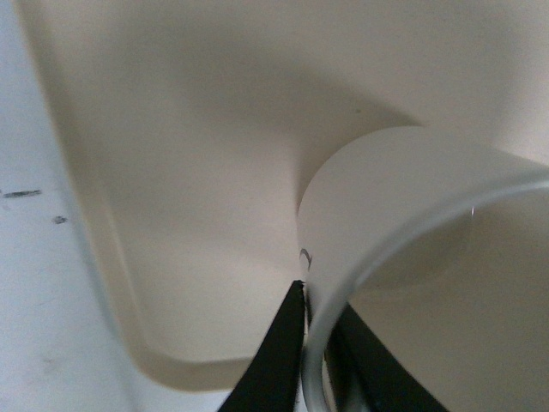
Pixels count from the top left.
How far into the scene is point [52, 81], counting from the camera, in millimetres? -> ~117 mm.
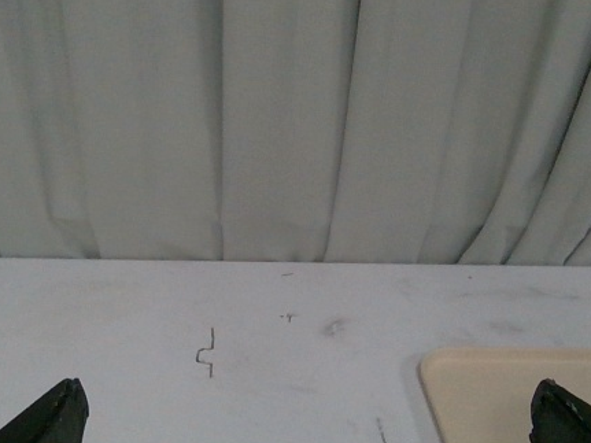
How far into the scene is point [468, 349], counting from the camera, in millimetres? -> ~508 mm.
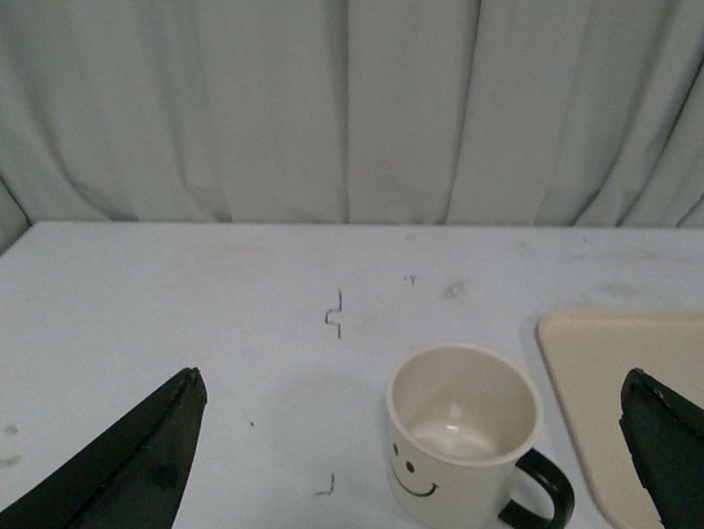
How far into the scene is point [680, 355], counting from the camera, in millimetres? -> ~454 mm.
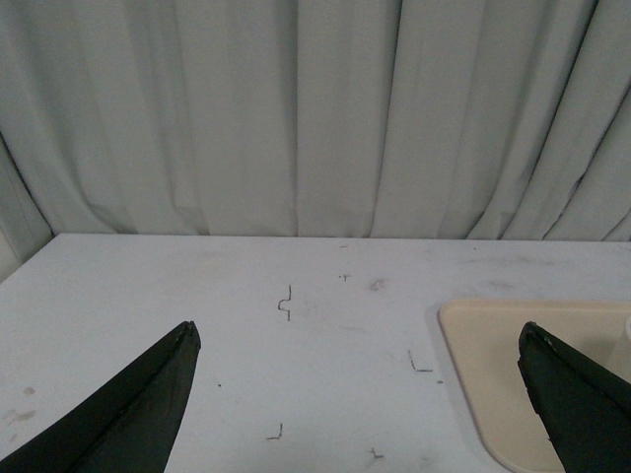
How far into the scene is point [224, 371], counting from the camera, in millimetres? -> ~406 mm.
